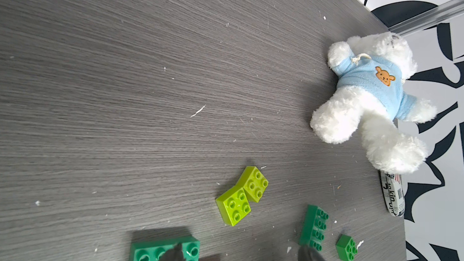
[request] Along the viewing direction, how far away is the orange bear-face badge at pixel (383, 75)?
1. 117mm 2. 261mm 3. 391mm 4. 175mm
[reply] 3.
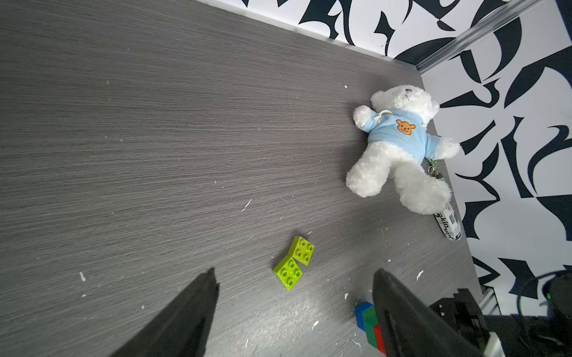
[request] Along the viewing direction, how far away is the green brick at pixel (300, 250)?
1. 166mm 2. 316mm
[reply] 2.
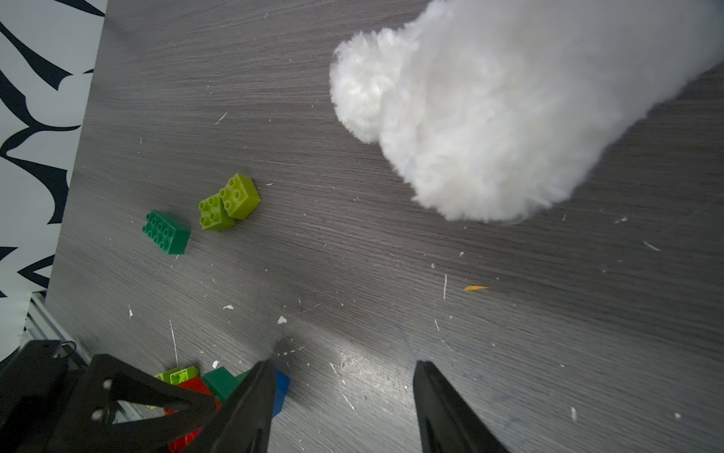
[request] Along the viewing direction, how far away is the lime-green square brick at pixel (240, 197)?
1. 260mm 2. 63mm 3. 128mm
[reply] 1.
